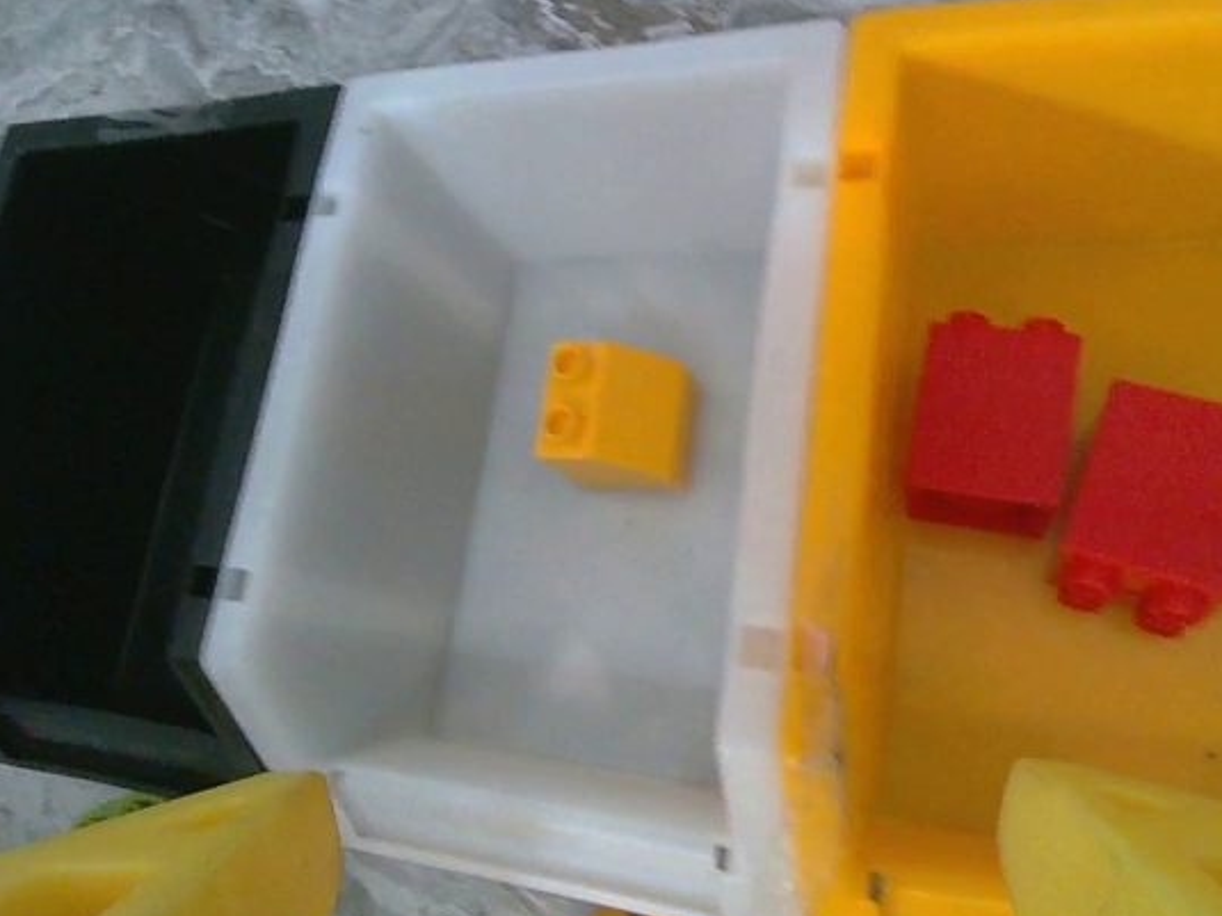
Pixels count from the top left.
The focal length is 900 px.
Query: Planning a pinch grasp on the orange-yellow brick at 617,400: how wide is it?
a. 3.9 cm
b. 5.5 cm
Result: a
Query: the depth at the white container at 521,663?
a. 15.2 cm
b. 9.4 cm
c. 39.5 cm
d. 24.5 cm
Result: d
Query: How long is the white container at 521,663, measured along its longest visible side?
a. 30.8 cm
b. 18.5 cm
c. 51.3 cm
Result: b
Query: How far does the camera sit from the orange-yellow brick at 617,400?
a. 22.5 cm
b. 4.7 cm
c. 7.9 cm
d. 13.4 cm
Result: a
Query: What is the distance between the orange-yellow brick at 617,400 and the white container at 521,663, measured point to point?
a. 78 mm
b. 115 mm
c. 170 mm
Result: a
